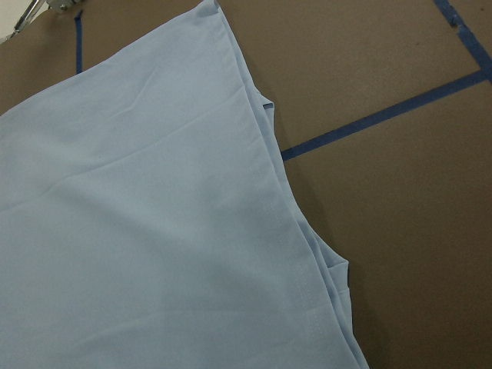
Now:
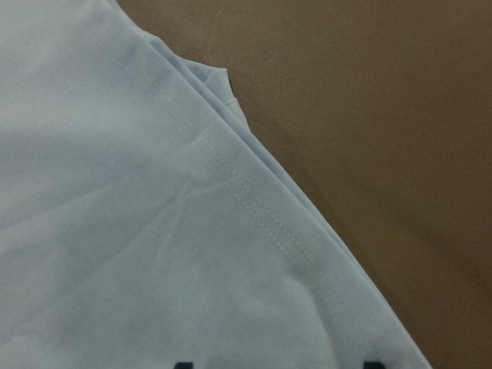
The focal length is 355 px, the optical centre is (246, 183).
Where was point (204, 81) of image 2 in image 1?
[329, 267]
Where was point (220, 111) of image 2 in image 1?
[333, 297]
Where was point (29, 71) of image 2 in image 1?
[219, 209]
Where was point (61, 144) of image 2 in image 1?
[225, 271]
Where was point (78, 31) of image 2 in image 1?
[256, 195]
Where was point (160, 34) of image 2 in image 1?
[309, 217]
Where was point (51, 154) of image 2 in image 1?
[217, 275]
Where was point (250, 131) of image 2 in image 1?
[350, 322]
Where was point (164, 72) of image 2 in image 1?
[303, 250]
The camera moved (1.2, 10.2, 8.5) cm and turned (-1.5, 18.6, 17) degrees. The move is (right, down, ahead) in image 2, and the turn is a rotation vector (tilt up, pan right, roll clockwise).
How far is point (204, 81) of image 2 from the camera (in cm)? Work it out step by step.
Match in image 1: (329, 267)
Lens distortion: small
Corrected for the turn = (329, 267) rotated by (1.5, -18.6, -17) degrees = (232, 245)
Parallax in y = 245 - 81 = 164 px
Pixels from centre = 245 - 183 = 62 px
Depth = (focal length * move down - pixels from centre * move ahead) / parallax = (355 * 10.2 - 62 * 8.5) / 164 = (3621 - 527) / 164 = 3094 / 164 = 18.9 cm
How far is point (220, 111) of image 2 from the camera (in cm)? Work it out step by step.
Match in image 1: (333, 297)
Lens distortion: small
Corrected for the turn = (333, 297) rotated by (1.5, -18.6, -17) degrees = (244, 270)
Parallax in y = 270 - 111 = 159 px
Pixels from centre = 270 - 183 = 87 px
Depth = (focal length * move down - pixels from centre * move ahead) / parallax = (355 * 10.2 - 87 * 8.5) / 159 = (3621 - 739.5) / 159 = 2881.5 / 159 = 18.1 cm
